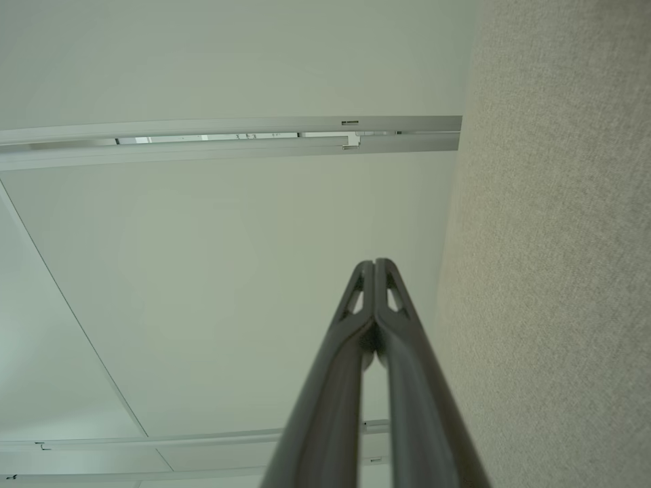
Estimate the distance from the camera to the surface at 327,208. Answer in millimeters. About 755 millimetres
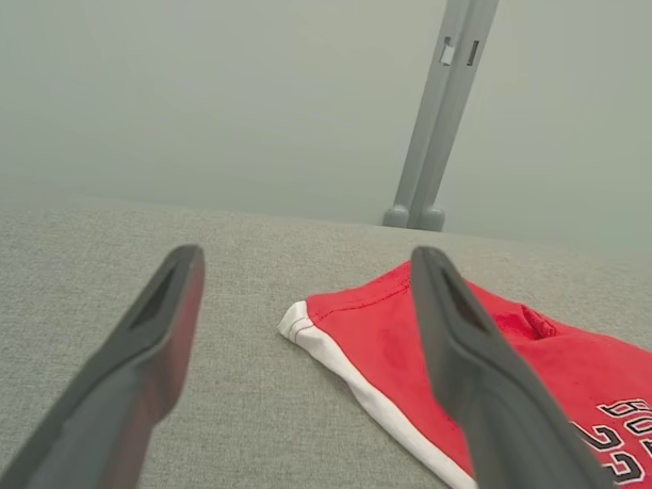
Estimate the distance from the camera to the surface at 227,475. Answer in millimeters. About 222 millimetres
